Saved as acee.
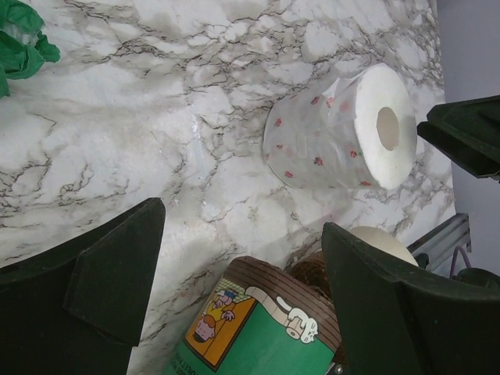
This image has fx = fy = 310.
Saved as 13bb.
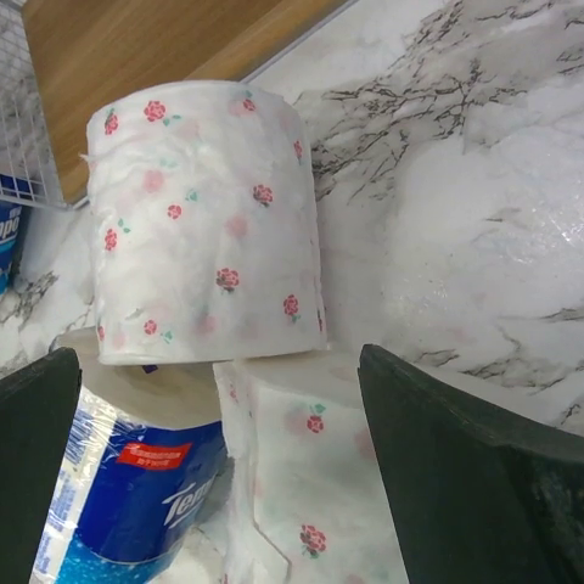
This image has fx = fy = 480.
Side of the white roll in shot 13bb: left.
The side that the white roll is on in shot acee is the right.
